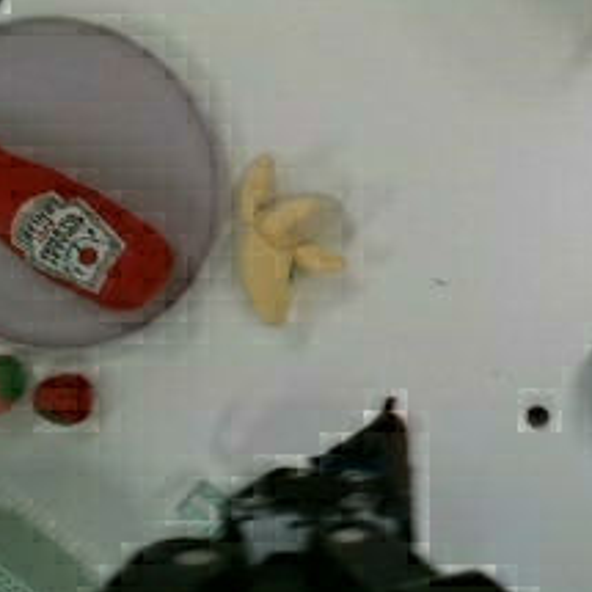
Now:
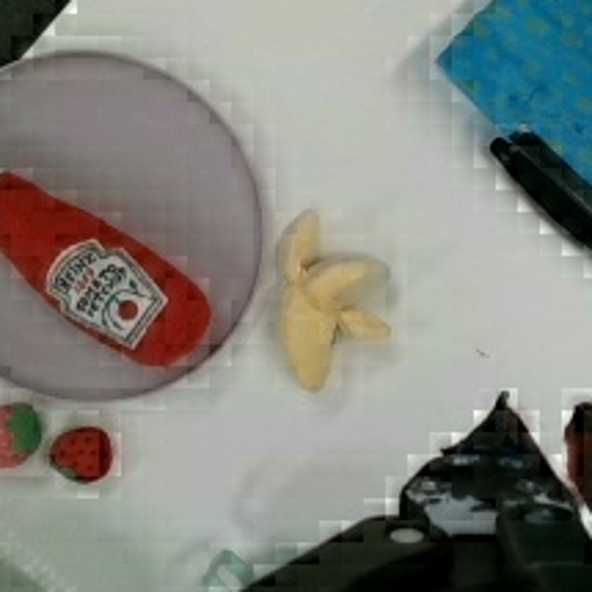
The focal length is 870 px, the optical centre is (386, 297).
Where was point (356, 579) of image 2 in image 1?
on the gripper
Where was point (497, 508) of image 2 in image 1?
on the gripper
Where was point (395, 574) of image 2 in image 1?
on the gripper
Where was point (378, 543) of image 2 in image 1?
on the gripper
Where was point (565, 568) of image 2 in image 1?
on the gripper
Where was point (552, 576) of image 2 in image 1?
on the gripper
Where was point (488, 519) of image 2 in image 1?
on the gripper
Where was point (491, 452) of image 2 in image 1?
on the gripper
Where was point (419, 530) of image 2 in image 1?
on the gripper
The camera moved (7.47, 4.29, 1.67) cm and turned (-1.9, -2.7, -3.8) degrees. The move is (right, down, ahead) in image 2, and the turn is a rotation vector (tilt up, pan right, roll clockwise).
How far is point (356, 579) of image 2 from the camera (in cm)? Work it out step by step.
Match in image 1: it moves with the camera, so can't triangulate
Depth by eye ≈ 10.1 cm
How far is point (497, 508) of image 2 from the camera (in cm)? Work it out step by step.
Match in image 1: it moves with the camera, so can't triangulate
Depth by eye ≈ 12.0 cm
